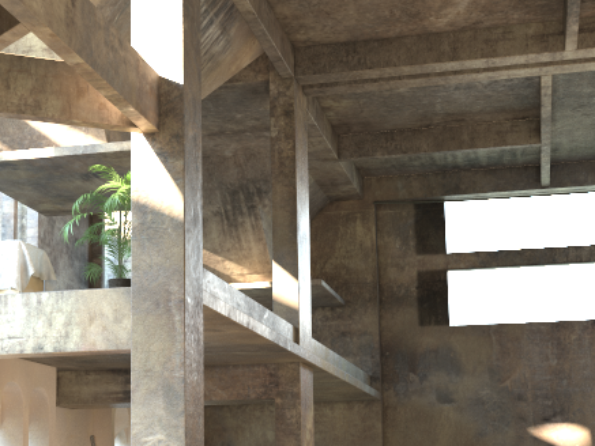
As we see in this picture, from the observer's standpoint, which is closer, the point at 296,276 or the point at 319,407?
the point at 296,276

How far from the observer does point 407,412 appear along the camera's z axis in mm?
28737

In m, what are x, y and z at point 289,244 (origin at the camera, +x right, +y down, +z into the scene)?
(-0.15, 0.37, 20.34)

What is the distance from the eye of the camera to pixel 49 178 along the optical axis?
16.9m

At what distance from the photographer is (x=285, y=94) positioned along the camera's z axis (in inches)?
824

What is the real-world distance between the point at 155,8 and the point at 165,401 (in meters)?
4.45

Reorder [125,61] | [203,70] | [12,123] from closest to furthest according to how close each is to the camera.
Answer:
[125,61]
[12,123]
[203,70]

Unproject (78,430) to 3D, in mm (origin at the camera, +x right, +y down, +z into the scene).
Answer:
(-4060, 3844, 21794)

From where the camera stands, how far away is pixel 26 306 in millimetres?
13605

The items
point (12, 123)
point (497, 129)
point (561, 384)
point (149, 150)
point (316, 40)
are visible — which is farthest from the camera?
point (561, 384)

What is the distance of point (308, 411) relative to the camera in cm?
2029

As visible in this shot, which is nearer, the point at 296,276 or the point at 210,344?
the point at 210,344

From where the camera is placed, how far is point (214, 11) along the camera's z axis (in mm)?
18520

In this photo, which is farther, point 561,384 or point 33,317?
point 561,384

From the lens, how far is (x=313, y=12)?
19615 millimetres

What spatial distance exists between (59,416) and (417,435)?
34.6ft

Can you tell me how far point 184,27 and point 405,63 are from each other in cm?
773

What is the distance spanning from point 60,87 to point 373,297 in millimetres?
17231

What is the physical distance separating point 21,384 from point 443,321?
13103mm

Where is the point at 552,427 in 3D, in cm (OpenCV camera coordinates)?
(592, 479, 2803)

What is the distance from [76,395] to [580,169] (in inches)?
555

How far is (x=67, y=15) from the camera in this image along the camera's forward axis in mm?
10772

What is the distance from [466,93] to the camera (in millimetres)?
23753
